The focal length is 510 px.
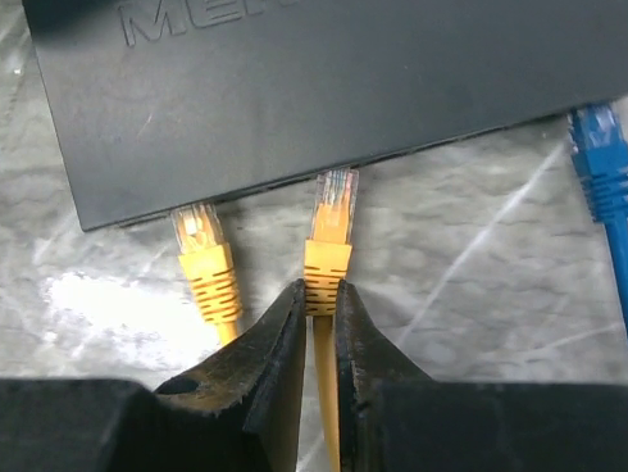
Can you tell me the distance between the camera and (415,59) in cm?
12.9

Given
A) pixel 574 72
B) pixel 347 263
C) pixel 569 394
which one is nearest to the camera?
pixel 569 394

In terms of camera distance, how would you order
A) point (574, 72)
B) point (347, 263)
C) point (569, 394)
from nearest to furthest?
1. point (569, 394)
2. point (574, 72)
3. point (347, 263)

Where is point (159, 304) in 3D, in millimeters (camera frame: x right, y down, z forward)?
(-49, 22, 161)

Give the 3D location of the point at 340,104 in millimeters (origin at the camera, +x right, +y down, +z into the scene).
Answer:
(7, -34, 131)

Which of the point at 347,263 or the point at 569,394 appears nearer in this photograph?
the point at 569,394

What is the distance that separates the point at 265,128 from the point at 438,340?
3.31 inches

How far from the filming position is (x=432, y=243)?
157 millimetres

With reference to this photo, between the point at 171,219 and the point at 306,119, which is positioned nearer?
the point at 306,119

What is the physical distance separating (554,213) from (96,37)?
0.142 meters

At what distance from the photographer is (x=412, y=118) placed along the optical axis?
131mm

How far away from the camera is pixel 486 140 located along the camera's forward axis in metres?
0.155

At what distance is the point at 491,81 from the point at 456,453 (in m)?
0.118

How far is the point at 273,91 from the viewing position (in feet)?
0.432

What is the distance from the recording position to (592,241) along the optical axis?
6.09 inches

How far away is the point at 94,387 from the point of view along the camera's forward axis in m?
0.035

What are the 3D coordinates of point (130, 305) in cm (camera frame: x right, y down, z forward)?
(-5.8, 2.2, 16.2)

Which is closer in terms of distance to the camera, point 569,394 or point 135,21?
point 569,394

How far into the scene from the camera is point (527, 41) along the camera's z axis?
0.129 meters

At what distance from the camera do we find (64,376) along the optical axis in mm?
162

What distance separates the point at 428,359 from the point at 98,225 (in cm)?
10.5

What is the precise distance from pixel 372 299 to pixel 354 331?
57mm

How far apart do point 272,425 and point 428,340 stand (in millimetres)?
103
